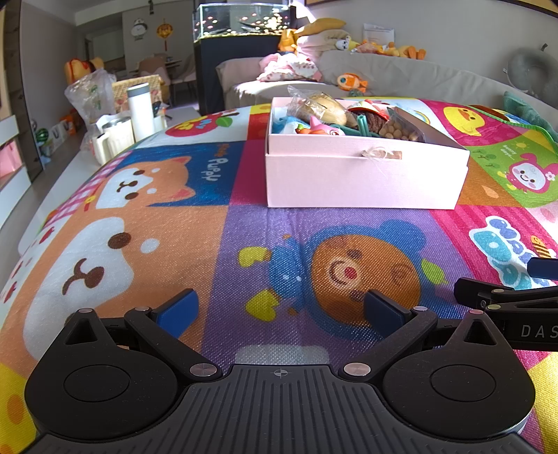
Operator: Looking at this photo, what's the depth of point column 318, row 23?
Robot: Looks like 1.55 m.
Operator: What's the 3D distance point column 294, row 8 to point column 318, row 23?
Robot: 0.73 m or so.
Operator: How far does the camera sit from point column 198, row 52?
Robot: I'd say 1.86 m.
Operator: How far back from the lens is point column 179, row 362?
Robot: 0.06 m.
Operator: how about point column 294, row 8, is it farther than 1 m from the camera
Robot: yes
